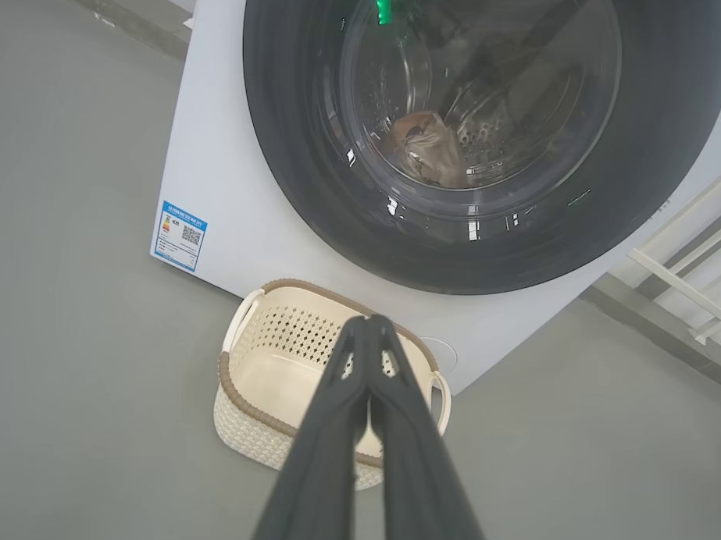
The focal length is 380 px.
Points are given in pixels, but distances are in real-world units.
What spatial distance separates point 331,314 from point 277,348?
10.3 centimetres

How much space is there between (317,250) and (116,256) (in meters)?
0.317

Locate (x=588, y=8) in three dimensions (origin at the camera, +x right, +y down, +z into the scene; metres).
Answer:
(0.214, -0.246, 0.335)

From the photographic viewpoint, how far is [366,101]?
0.457 meters

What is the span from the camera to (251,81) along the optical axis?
15.47 inches

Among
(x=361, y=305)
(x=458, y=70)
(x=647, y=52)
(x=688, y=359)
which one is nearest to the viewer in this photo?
(x=647, y=52)

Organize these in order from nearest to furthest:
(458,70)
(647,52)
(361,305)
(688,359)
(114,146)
(647,52) < (458,70) < (361,305) < (114,146) < (688,359)

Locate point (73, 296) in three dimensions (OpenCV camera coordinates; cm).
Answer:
(-38.2, 3.6, 52.1)

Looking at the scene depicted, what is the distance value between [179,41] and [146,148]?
1.428ft

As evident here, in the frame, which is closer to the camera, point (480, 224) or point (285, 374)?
point (480, 224)

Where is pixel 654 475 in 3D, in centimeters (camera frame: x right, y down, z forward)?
(65.4, 46.0, 81.5)

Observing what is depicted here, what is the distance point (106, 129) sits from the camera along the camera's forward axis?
0.790 metres

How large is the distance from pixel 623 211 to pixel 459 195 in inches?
7.47

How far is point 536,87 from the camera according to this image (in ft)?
1.362

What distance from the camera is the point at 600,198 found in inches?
15.66

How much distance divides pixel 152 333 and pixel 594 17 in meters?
0.634

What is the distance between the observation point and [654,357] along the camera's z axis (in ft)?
4.108

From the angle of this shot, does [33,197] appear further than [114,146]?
No

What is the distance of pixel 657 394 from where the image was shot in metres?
1.074

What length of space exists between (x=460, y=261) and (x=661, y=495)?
2.546 ft

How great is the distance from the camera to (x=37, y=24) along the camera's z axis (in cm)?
92.8

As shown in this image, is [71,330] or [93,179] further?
[93,179]

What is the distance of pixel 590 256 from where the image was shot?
428 millimetres
